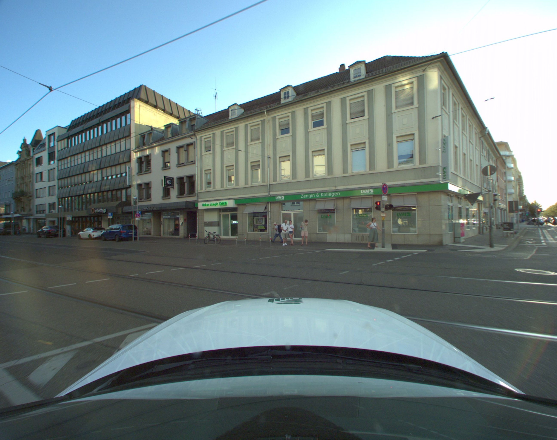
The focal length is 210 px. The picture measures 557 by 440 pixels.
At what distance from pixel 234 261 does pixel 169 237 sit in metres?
18.6

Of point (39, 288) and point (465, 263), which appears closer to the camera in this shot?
point (39, 288)

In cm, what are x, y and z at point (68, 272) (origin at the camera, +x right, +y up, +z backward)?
(-760, -187, -740)

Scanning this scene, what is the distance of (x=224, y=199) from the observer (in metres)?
20.1

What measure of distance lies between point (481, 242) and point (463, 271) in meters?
11.9

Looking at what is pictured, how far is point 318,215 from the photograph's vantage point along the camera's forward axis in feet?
52.7

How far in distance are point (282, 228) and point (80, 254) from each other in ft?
39.7

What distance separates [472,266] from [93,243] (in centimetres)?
2936

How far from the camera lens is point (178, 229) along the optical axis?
22716mm

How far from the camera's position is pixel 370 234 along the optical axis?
41.0 feet

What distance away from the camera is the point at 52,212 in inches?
1447

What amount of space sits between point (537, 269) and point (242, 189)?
703 inches

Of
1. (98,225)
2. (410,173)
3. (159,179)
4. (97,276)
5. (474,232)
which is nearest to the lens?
(97,276)

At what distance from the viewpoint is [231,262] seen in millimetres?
8689

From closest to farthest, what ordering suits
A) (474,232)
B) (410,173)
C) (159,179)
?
1. (410,173)
2. (474,232)
3. (159,179)

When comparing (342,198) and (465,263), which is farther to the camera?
(342,198)

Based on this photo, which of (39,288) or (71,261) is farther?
(71,261)

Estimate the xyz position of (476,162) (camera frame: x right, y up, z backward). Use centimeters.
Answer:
(1914, 552, -2057)

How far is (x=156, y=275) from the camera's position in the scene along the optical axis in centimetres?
653

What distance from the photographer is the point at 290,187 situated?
56.1 feet

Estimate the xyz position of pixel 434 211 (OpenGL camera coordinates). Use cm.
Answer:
(927, 42, -1271)

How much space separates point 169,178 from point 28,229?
47.4 m

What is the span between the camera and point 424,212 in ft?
42.3
